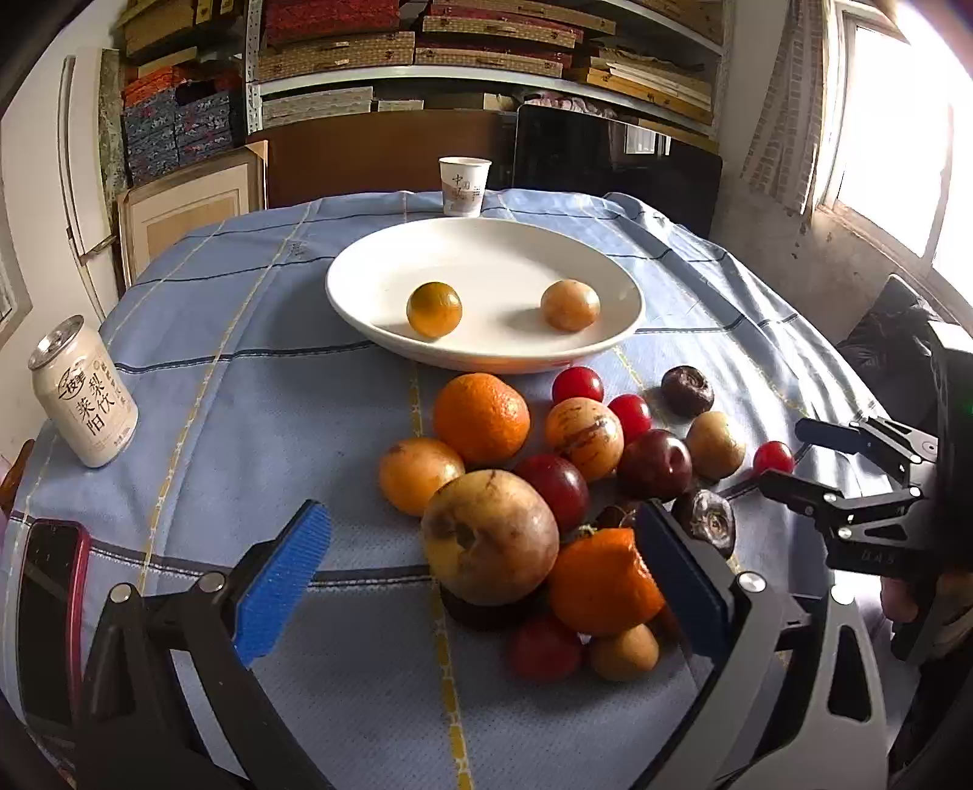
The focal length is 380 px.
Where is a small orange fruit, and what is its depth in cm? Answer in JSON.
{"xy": [481, 415], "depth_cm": 16.5}
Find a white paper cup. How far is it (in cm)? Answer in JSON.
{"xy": [464, 174], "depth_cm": 43.4}
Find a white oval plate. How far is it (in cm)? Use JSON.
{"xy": [502, 264], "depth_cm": 36.0}
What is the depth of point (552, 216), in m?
0.53
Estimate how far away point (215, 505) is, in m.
0.16
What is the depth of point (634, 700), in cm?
10.6
